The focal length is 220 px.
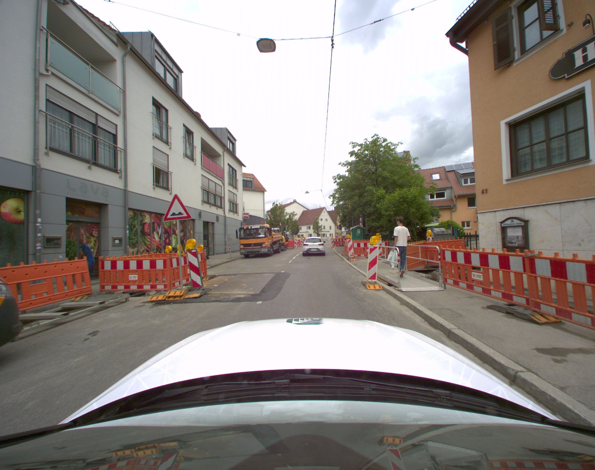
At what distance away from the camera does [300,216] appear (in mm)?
78676

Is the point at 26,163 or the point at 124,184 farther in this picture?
the point at 124,184

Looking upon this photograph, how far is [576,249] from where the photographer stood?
4.53m

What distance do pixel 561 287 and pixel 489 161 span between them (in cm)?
335

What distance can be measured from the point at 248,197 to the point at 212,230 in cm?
2197

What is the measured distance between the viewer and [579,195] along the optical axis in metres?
4.44

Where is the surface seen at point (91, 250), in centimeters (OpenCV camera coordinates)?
(-858, 65, 909)

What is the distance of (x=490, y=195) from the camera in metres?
6.02

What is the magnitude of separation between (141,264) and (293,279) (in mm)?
4601

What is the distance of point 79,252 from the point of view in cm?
864

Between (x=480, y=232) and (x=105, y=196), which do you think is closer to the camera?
(x=480, y=232)

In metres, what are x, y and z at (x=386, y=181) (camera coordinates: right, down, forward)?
(6.36, -3.89, 16.73)

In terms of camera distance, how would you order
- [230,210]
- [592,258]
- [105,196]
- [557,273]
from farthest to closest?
[230,210] → [105,196] → [592,258] → [557,273]

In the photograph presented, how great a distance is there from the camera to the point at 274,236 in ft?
63.1

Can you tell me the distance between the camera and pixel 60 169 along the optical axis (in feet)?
25.4

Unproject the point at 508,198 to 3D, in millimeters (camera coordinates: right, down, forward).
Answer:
(5227, -870, 5631)

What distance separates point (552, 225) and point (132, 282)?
1172cm

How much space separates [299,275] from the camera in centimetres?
856

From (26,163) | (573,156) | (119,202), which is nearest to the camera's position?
(573,156)

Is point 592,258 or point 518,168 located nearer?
point 592,258

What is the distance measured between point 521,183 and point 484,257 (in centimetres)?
248

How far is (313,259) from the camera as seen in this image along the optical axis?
47.0ft

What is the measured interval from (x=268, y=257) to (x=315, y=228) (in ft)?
162
